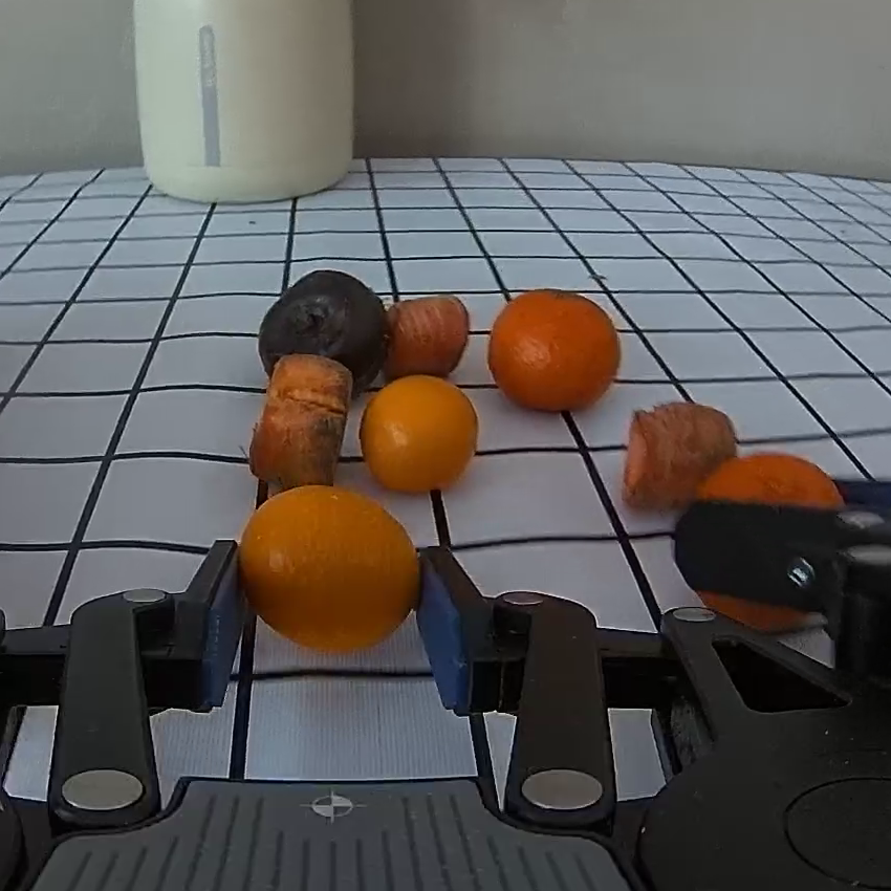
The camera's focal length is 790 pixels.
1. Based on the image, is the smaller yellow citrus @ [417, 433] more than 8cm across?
no
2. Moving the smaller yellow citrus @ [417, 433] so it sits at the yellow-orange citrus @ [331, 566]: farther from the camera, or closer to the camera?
closer
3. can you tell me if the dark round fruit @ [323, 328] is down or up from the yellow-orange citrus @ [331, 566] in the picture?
up
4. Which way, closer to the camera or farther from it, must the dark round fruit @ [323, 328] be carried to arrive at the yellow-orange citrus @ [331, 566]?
closer
